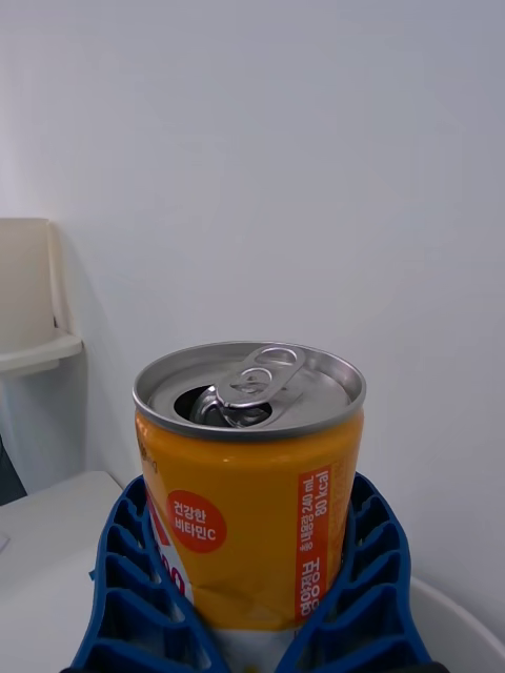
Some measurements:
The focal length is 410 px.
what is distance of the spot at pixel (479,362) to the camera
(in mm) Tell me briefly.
The depth of the spot at pixel (479,362) is 245 mm.
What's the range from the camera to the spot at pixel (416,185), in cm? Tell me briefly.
The depth of the spot at pixel (416,185) is 25.3 cm.
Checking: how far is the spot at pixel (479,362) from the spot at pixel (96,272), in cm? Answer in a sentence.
The spot at pixel (479,362) and the spot at pixel (96,272) sit about 60.1 cm from each other.
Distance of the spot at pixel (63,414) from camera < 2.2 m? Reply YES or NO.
YES
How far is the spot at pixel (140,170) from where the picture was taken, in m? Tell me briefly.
The depth of the spot at pixel (140,170) is 0.508 m.
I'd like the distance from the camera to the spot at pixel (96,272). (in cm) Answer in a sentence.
The distance from the camera to the spot at pixel (96,272) is 68.3 cm.
